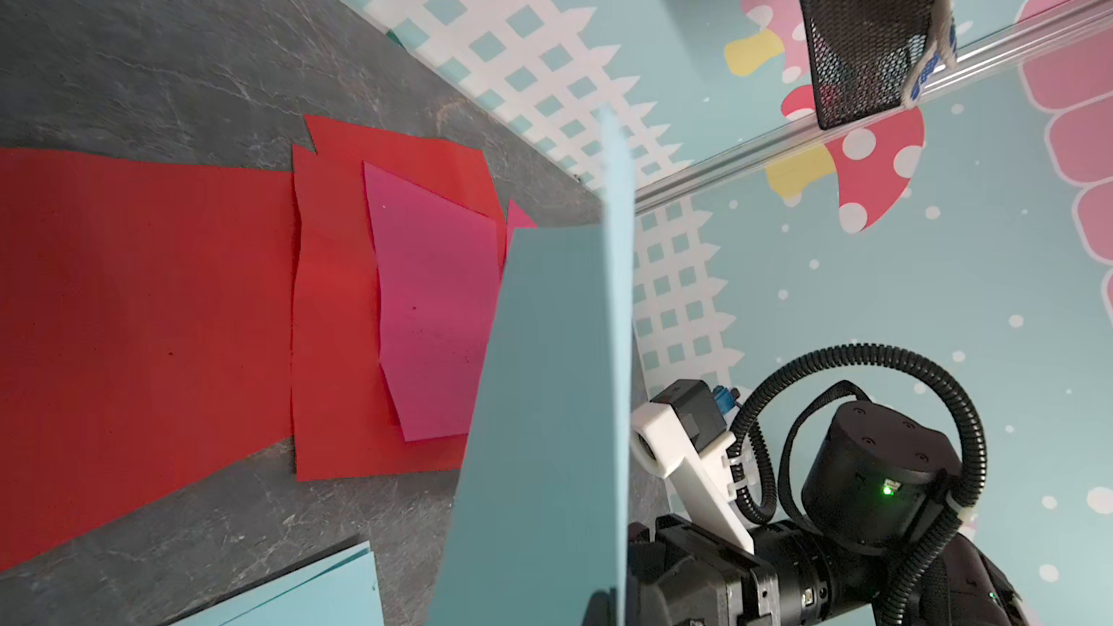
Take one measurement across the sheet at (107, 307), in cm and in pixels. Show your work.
Actual span: about 15.9 cm
Edge pixels: (107, 158), (107, 521)
Span in the image = 521 - 158 = 363 px
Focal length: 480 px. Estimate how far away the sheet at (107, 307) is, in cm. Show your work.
Distance = focal length * actual span / span in the image = 480 * 15.9 / 363 = 21.0 cm
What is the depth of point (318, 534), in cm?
27.9
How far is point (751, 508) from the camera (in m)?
0.276
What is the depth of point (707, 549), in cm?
25.7
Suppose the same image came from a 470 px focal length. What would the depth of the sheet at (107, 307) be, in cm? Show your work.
Distance = focal length * actual span / span in the image = 470 * 15.9 / 363 = 20.6 cm
